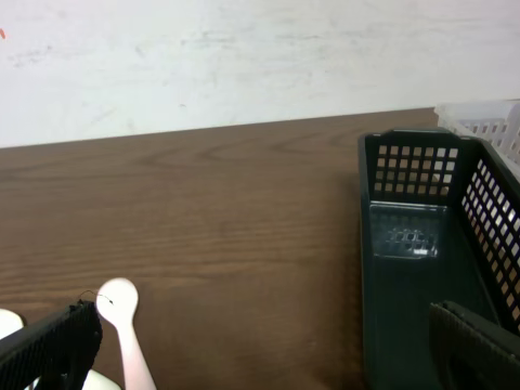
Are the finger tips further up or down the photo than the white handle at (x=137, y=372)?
Up.
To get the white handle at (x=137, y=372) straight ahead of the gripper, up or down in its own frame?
down
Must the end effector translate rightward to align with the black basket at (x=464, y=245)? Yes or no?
Yes.
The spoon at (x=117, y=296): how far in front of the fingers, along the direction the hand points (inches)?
6.4
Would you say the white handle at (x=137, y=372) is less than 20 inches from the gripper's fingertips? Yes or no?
Yes.
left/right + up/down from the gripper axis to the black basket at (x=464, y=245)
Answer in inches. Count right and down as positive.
[8.2, 5.1]
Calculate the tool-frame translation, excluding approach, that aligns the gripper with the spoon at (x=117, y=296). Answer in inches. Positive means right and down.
[-4.8, 5.5]
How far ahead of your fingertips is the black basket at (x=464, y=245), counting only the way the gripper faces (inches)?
8.9
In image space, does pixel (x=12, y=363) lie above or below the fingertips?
Below.
